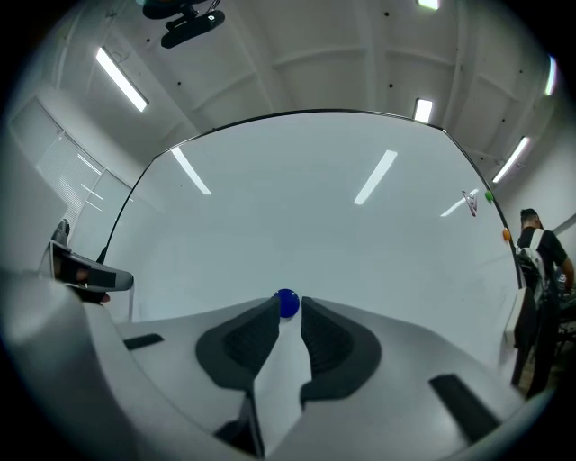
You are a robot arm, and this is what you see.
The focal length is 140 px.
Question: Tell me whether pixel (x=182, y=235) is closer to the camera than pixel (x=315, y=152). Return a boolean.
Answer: true

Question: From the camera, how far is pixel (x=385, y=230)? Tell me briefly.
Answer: It's roughly 5.9 in from the lens.

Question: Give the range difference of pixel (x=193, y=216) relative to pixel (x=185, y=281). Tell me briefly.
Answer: Roughly 2.0 in.

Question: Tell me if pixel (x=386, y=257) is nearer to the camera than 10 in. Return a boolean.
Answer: true

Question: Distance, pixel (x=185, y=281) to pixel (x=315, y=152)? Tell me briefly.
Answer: 12.1 in or so.

